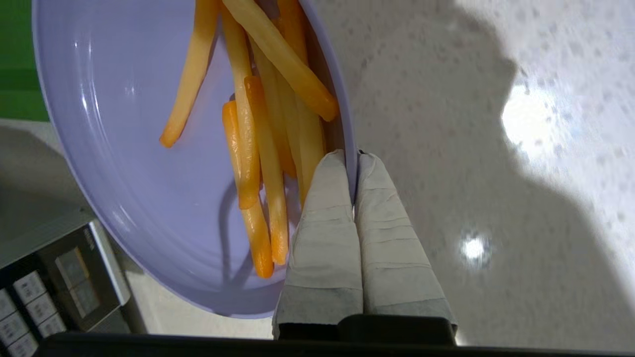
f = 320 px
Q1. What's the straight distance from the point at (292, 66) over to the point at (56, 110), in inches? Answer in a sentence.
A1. The point at (292, 66) and the point at (56, 110) sit about 6.5 inches from each other.

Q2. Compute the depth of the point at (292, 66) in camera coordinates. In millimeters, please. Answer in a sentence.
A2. The point at (292, 66) has a depth from the camera of 120 millimeters.

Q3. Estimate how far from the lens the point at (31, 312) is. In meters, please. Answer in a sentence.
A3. From where the picture was taken, the point at (31, 312) is about 0.238 meters away.

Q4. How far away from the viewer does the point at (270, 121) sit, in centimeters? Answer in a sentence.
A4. The estimated depth of the point at (270, 121) from the camera is 14.7 centimeters.

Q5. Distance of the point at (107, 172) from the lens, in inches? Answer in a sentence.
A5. The z-distance from the camera to the point at (107, 172) is 8.2 inches.

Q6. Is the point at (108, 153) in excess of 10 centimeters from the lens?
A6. Yes.

